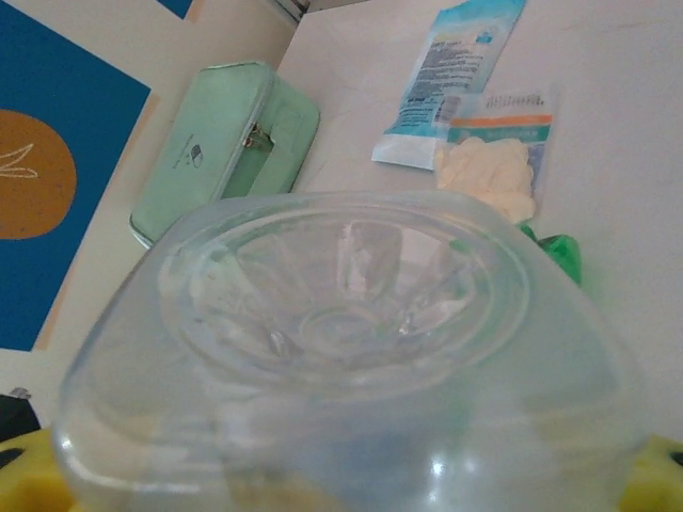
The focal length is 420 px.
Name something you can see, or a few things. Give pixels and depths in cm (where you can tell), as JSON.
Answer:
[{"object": "mint-green zip pouch", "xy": [229, 144], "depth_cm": 45.8}, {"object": "clear bottle", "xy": [342, 321]}, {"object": "blue-white packet", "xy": [454, 64], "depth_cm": 37.9}]

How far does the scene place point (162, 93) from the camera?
597mm

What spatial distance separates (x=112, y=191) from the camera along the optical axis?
591 millimetres

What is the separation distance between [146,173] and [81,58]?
0.531ft

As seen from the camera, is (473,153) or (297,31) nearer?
(473,153)

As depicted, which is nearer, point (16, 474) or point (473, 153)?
point (16, 474)

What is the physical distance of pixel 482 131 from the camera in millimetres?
343

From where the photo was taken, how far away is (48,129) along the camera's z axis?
525 millimetres

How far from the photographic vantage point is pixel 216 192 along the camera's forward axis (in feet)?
1.461

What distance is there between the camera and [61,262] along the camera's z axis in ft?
1.886

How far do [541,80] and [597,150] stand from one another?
8.2 cm

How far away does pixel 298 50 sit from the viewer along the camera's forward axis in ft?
1.985

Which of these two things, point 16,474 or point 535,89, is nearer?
point 16,474

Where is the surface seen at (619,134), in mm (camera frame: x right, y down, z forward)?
(188, -81, 278)

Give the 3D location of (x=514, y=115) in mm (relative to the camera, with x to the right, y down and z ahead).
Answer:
(139, -111, 331)

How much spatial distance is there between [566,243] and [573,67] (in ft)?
0.530

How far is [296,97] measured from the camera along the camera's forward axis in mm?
485

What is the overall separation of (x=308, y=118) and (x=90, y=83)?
29.6cm
